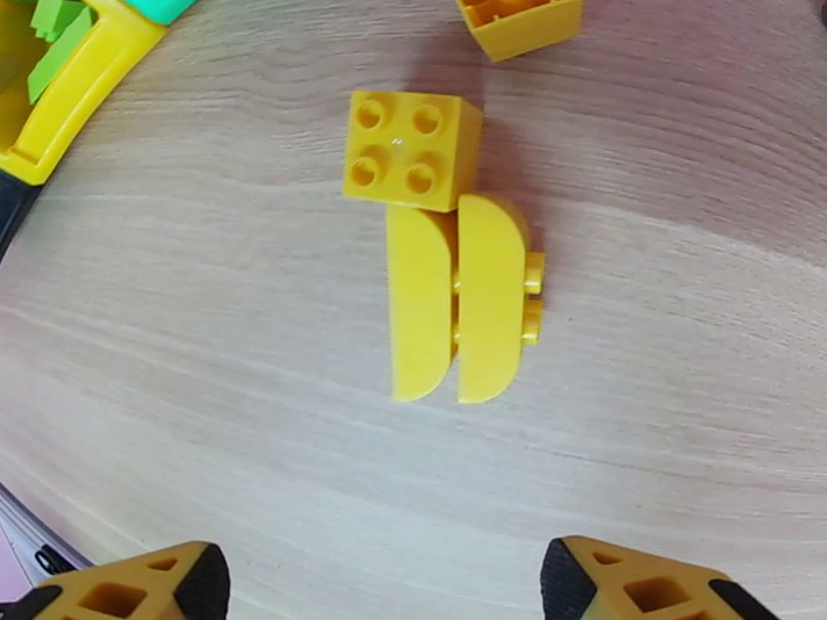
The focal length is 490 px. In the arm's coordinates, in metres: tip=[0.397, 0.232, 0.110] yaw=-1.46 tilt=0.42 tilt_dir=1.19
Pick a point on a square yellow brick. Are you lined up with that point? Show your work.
Square yellow brick: pixel (411, 150)
Spot straight below the gripper: (483, 387)
Offset right in the picture ≈ -0.015 m
Offset up in the picture ≈ 0.083 m
Picture right, in the arm's axes = (cos(yaw), sin(yaw)) = (cos(-1.46), sin(-1.46)) = (0.111, -0.994)
Picture up, in the arm's axes = (-sin(yaw), cos(yaw)) = (0.994, 0.111)
Move = offset right × picture right + offset up × picture up = -0.015 × (0.111, -0.994) + 0.083 × (0.994, 0.111) = (0.081, 0.024) m
Goal = tip + move = (0.397, 0.232) + (0.081, 0.024) = (0.478, 0.256) m
Length of the move = √(0.081² + 0.024²) = 0.084 m
Lined up (within 0.02 m)? 0.084 ≥ 0.02, so no
